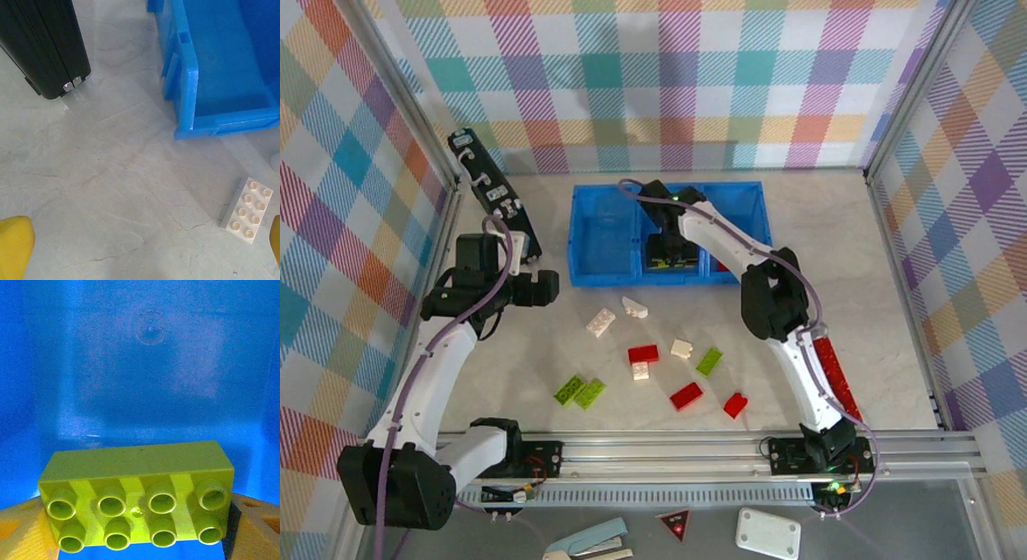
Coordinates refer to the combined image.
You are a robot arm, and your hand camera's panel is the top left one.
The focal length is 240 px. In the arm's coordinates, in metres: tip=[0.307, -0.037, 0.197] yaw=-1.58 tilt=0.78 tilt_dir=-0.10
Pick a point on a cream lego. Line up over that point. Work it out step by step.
Cream lego: pixel (249, 210)
Spot straight below the gripper: (135, 222)
Error right in the image ≈ 0.121 m
Error up in the image ≈ 0.012 m
Image right, in the arm's axes = (cos(yaw), sin(yaw)) = (cos(-1.58), sin(-1.58)) = (-0.009, -1.000)
Image up, in the arm's axes = (-sin(yaw), cos(yaw)) = (1.000, -0.009)
Move = error right * image right + error up * image up = 0.121 * (-0.009, -1.000) + 0.012 * (1.000, -0.009) = (0.011, -0.121) m
Target = tip + move = (0.307, -0.037) + (0.011, -0.121) = (0.318, -0.158) m
Distance to move = sqrt(0.011^2 + (-0.121)^2) = 0.121 m
Lined up before the move (within 0.02 m)? 0.121 >= 0.02, so no
